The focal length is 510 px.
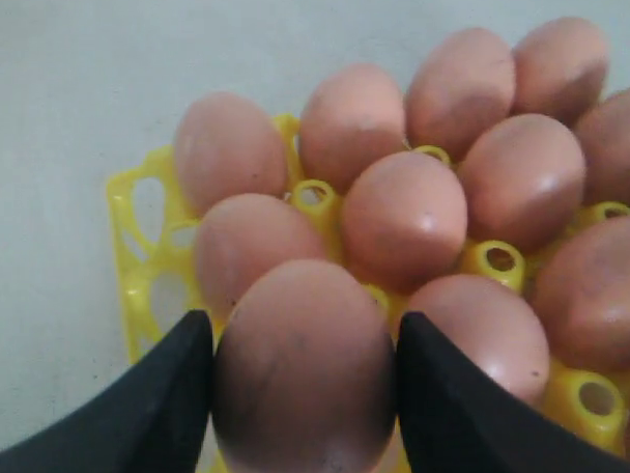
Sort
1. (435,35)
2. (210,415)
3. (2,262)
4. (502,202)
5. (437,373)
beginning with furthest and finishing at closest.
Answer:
1. (435,35)
2. (2,262)
3. (502,202)
4. (210,415)
5. (437,373)

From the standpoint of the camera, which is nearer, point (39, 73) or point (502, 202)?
point (502, 202)

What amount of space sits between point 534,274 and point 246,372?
0.110 m

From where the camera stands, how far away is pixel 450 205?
156 millimetres

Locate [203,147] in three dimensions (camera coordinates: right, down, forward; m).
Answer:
(-0.039, -0.031, 0.175)

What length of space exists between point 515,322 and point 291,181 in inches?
3.91

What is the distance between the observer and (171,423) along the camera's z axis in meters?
0.088

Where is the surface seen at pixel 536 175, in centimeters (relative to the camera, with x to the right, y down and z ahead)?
(7.2, -2.0, 16.7)

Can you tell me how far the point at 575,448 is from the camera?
7.0 cm

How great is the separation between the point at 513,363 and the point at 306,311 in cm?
5.7

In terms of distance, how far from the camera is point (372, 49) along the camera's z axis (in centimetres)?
32.0

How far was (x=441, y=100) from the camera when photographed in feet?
0.644

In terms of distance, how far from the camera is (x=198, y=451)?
0.108m

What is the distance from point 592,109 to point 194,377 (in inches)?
6.99

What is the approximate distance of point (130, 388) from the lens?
0.084m

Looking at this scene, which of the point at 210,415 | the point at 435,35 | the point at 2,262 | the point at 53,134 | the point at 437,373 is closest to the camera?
the point at 437,373

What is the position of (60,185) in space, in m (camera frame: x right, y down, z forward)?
(-0.127, -0.026, 0.255)

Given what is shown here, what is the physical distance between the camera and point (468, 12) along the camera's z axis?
0.344 m

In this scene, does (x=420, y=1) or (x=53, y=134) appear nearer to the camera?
(x=53, y=134)

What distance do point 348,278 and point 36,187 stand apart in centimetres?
20.4

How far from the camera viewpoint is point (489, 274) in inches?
6.47

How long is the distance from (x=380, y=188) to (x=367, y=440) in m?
0.080
